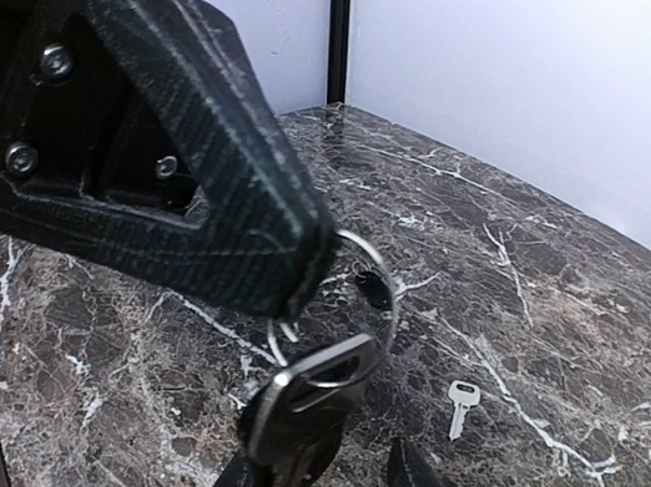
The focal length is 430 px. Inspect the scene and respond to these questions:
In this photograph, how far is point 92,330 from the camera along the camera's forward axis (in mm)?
326

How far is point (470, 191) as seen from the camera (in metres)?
0.559

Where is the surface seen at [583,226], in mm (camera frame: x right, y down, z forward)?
(346, -24, 504)

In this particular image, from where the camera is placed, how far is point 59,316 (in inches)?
13.15

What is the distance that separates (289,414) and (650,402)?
1.226 ft

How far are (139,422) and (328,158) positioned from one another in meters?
0.456

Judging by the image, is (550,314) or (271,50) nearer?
(550,314)

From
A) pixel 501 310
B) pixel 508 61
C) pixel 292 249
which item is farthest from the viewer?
pixel 508 61

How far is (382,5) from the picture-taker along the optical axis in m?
0.724

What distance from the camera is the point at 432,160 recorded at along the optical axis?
63.9 cm

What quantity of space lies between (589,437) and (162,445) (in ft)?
1.009

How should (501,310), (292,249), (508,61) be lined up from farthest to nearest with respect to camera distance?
(508,61)
(501,310)
(292,249)

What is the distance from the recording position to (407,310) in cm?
37.0

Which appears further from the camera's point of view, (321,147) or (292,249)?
(321,147)

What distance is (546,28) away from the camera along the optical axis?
1.666ft

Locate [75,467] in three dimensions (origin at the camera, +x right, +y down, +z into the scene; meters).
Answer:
(-0.167, 0.150, 0.224)

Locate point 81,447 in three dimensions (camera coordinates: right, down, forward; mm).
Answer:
(-167, 140, 238)

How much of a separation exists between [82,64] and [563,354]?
0.385 metres

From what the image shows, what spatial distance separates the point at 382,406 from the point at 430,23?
25.19 inches

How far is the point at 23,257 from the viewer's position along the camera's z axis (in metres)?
0.398

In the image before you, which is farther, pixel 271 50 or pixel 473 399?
pixel 271 50

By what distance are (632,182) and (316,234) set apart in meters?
0.619

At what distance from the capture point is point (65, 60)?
66mm
